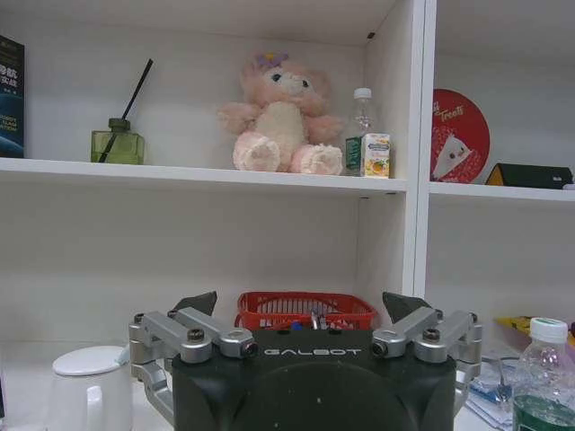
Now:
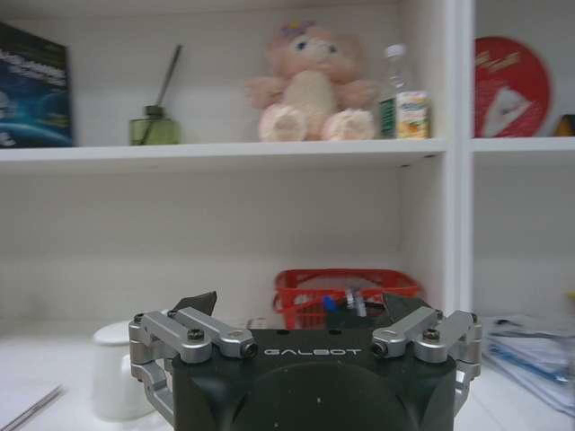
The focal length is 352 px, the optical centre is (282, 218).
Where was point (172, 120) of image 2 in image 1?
[138, 135]
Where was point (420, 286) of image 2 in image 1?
[375, 312]
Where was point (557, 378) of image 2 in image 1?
[492, 397]
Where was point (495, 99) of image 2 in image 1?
[444, 145]
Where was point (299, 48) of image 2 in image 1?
[274, 79]
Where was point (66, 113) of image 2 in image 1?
[17, 117]
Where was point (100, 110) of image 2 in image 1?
[57, 117]
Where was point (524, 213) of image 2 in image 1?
[463, 246]
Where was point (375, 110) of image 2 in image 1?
[343, 147]
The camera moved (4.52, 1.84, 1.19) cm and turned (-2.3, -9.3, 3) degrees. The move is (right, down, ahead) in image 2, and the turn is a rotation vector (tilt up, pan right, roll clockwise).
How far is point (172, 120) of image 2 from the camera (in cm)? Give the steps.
Match in image 1: (138, 135)
Lens distortion: small
With the camera's turn undone = (138, 135) rotated by (2.3, 9.3, -3) degrees = (196, 131)
Parallax in x = 196 − 172 = 24 px
Pixels from centre = 196 − 282 = -86 px
Depth = (focal length × move right − pixels from centre × move ahead) / parallax = (352 × 4.52 − (-86) × 1.19) / 24 = (1591.04 − (-102.34)) / 24 = 1693.38 / 24 = 70.6 cm
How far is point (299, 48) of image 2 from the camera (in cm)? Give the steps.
Match in image 1: (274, 79)
Lens distortion: small
With the camera's turn undone = (274, 79) rotated by (2.3, 9.3, -3) degrees = (324, 60)
Parallax in x = 324 − 299 = 25 px
Pixels from centre = 324 − 282 = 42 px
Depth = (focal length × move right − pixels from centre × move ahead) / parallax = (352 × 4.52 − 42 × 1.19) / 25 = (1591.04 − 49.98) / 25 = 1541.06 / 25 = 61.6 cm
